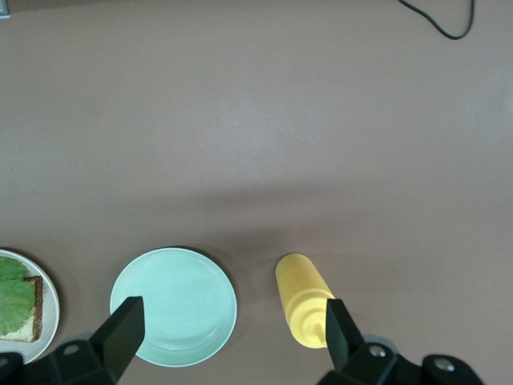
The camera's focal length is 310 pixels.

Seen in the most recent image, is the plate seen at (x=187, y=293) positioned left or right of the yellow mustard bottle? left
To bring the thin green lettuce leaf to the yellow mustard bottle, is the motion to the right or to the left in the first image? right
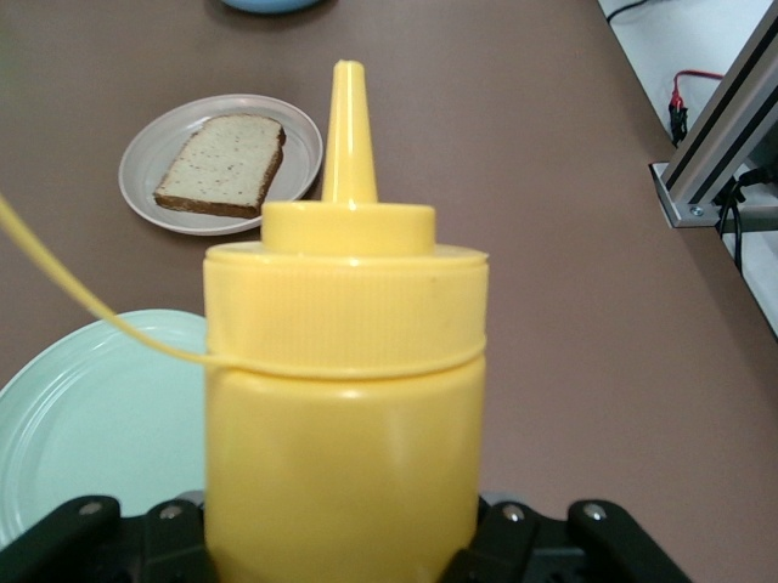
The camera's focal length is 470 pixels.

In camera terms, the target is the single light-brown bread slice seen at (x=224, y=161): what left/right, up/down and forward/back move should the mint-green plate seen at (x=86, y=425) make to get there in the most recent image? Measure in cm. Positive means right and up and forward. (5.0, 22.8, 13.7)
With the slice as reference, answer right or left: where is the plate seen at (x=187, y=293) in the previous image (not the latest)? right
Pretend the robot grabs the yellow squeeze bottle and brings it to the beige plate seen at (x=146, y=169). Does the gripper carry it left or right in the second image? left
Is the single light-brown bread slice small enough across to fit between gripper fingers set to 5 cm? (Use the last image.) no
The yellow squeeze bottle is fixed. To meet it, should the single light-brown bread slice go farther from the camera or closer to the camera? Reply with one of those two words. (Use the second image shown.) closer
